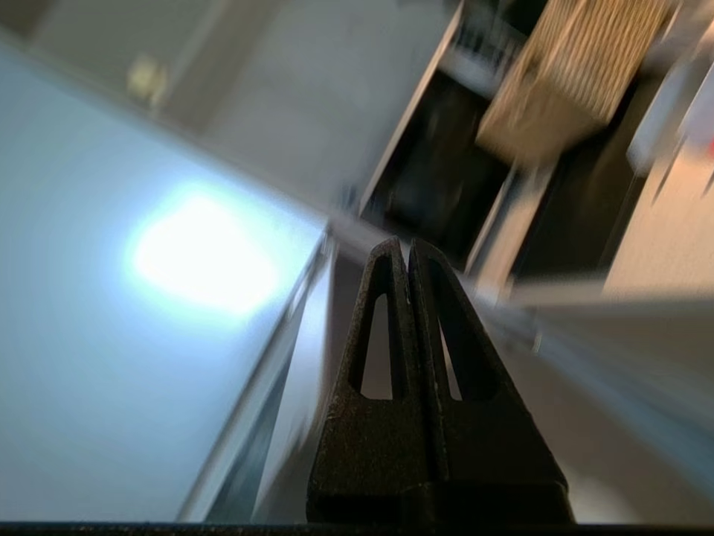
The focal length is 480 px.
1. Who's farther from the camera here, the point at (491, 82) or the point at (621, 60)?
The point at (491, 82) is deeper.
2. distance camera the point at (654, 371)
It's about 86.9cm away.
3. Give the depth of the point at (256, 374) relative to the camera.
Estimated at 73.4cm.
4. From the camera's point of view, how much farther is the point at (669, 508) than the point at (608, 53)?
15.0cm farther.
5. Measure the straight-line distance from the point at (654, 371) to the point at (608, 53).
roughly 56.6cm
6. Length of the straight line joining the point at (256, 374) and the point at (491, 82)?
My estimate is 74.1cm.
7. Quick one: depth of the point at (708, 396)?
Close to 90.5cm.
